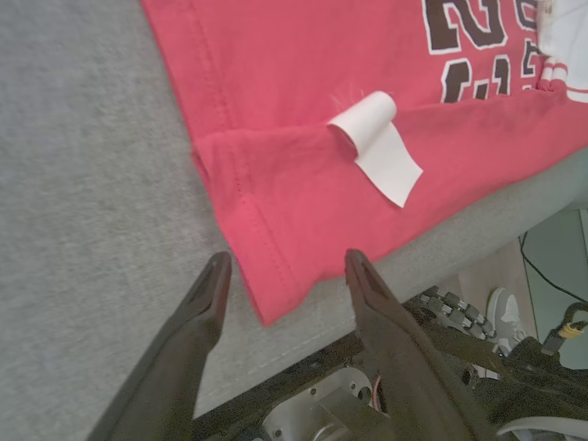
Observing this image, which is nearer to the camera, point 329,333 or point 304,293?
point 304,293

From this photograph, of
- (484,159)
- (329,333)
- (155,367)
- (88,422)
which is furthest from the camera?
(484,159)

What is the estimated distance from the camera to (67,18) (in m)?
0.096

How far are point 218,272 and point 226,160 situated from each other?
0.045 metres

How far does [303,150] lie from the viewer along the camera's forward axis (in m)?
0.134

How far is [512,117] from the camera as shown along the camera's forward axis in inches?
8.11

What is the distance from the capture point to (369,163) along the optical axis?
0.153 meters

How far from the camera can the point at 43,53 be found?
93 mm

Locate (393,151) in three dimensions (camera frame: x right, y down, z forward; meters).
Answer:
(0.052, -0.036, 0.160)

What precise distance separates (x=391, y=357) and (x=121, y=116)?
11.4 centimetres

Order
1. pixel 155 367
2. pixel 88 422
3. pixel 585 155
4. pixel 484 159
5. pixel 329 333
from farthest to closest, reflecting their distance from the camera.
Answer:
pixel 585 155 > pixel 484 159 > pixel 329 333 > pixel 88 422 > pixel 155 367

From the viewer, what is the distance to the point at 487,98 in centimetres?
19.4

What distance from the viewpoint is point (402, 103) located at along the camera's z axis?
16.3 centimetres

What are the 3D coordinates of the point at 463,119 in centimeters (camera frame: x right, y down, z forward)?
(10.2, -6.1, 18.3)

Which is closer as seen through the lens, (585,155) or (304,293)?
(304,293)

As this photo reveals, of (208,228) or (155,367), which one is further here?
(208,228)

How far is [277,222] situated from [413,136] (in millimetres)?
95

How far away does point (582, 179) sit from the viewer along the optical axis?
1.032ft

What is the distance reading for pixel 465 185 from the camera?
192 millimetres

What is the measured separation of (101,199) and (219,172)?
0.042 meters

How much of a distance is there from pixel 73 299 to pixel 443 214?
195 millimetres

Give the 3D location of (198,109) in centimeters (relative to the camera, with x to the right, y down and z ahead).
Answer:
(-3.6, -4.2, 11.3)

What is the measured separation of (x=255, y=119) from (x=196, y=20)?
0.135ft
